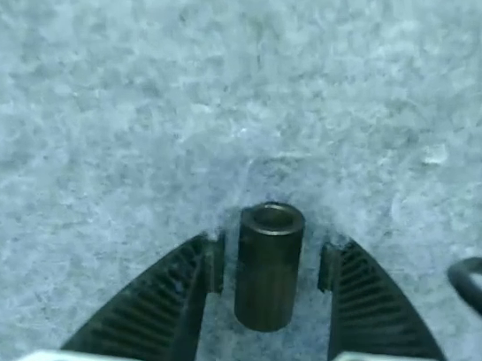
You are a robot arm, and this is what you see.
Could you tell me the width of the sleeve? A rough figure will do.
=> about 2 cm
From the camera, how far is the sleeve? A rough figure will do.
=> about 11 cm
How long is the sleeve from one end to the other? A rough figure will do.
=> about 4 cm
